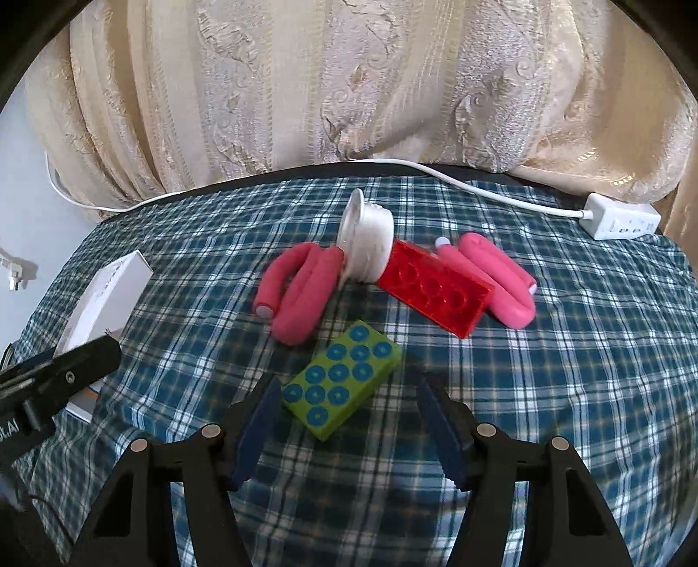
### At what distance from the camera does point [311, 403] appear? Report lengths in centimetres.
Point [311, 403] lies at roughly 11.8 cm from the camera.

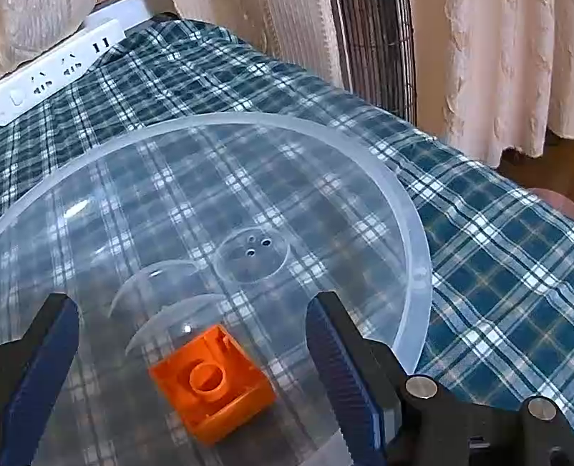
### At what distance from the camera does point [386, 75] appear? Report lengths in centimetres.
Point [386, 75] lies at roughly 63.5 cm from the camera.

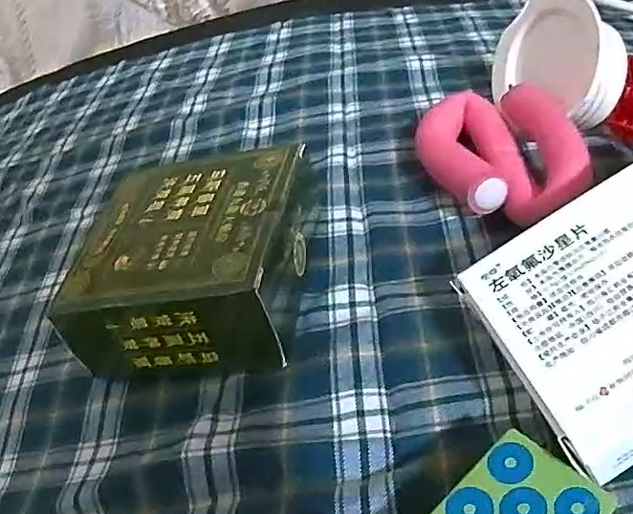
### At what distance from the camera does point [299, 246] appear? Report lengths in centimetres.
Point [299, 246] lies at roughly 17.2 cm from the camera.

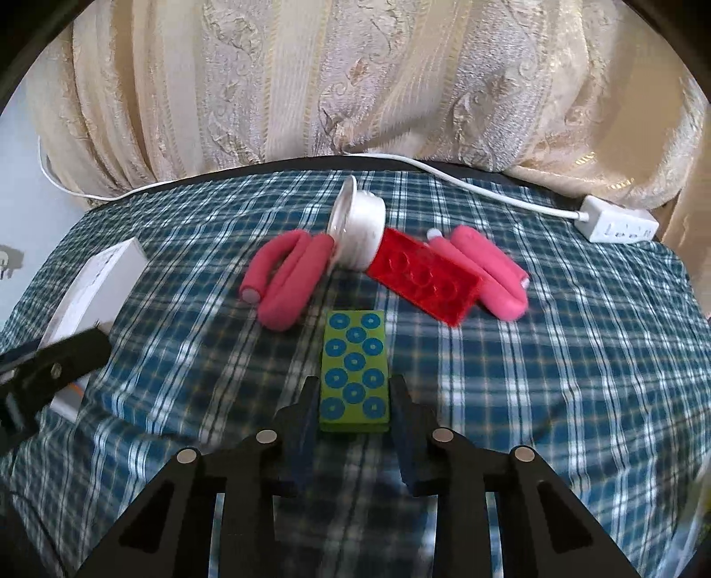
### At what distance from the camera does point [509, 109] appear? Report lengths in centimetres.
Point [509, 109] lies at roughly 17.6 cm from the camera.

